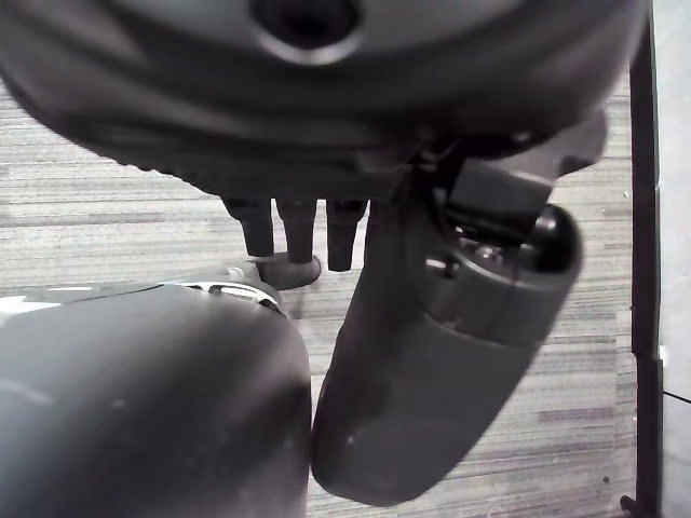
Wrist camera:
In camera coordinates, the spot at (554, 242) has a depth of 6.1 cm.
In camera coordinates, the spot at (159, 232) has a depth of 60.7 cm.
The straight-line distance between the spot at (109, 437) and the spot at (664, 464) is 105.3 cm.
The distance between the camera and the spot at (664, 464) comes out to 69.8 cm.
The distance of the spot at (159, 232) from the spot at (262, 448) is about 61.1 cm.
